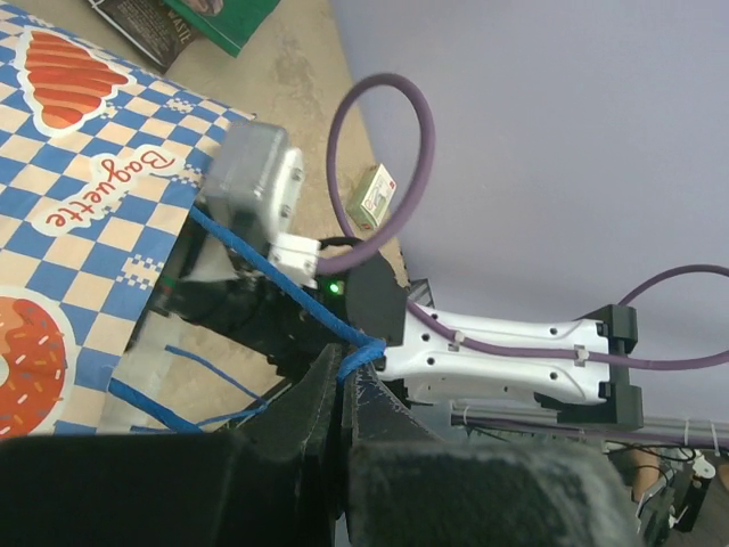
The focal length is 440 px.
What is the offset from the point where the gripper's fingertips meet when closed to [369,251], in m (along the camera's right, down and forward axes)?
(0.008, -0.039, 0.089)

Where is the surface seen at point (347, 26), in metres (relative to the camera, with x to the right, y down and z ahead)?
(-0.040, -0.445, 0.781)

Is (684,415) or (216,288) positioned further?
(684,415)

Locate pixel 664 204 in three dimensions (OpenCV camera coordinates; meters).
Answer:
(0.423, -0.105, 0.630)

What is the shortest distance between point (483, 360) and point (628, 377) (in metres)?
0.114

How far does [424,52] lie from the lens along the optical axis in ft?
2.419

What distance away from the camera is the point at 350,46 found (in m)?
0.788

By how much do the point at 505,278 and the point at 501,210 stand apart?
5.02 inches

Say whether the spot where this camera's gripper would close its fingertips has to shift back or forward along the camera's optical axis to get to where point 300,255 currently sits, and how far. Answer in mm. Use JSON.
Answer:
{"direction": "forward", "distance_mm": 52}

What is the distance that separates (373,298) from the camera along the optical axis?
24.8 centimetres

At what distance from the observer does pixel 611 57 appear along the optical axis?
1.977ft

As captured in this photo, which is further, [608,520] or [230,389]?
[230,389]

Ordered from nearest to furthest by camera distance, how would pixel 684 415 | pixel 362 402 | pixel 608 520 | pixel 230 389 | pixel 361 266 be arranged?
pixel 608 520
pixel 362 402
pixel 361 266
pixel 230 389
pixel 684 415

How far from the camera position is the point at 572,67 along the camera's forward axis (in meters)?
0.632

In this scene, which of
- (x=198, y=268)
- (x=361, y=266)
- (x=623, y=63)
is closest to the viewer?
(x=198, y=268)

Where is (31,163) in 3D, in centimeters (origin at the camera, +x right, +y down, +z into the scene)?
(-15.4, -5.2, 19.8)

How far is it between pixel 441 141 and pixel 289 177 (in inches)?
25.14

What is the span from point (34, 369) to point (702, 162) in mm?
737

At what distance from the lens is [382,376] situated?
0.328 meters

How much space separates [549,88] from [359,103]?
0.329 meters

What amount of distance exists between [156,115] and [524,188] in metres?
0.627

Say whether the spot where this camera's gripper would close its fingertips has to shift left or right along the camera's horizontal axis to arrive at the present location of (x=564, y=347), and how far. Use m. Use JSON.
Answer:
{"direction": "right", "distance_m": 0.157}

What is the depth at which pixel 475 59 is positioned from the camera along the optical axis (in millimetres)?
699

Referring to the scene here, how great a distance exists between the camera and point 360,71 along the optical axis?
0.797m

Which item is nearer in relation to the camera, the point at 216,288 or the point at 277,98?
the point at 216,288

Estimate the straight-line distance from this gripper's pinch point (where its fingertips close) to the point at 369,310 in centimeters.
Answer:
9.8

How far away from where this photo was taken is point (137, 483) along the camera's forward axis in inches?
1.19
